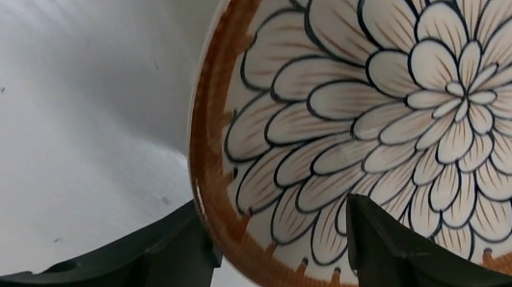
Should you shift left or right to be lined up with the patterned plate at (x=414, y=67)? right
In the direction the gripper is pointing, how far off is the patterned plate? 1.0 inches
